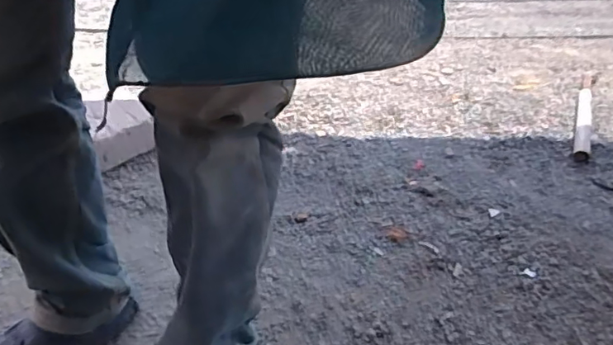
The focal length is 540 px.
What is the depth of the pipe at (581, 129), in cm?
134.4
